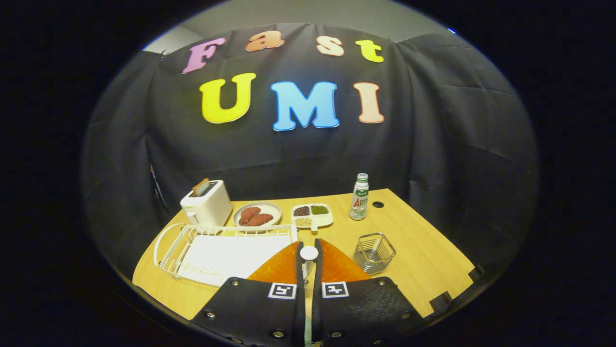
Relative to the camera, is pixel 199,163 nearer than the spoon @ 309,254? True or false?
False
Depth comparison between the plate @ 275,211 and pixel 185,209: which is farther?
The plate @ 275,211
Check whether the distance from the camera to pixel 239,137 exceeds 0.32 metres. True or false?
True
